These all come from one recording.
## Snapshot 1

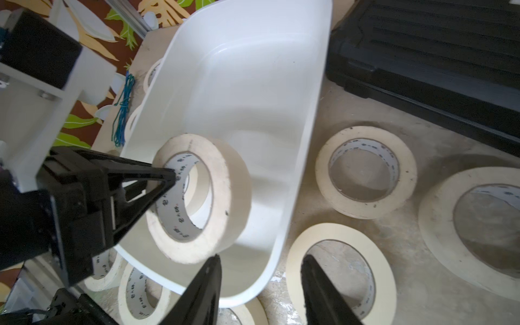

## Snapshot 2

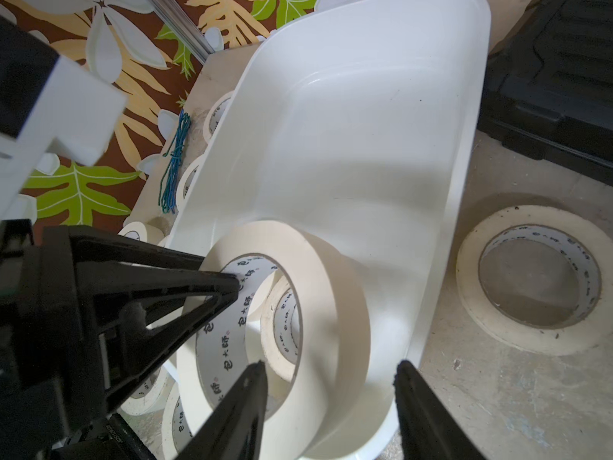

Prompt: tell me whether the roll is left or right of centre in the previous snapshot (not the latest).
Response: right

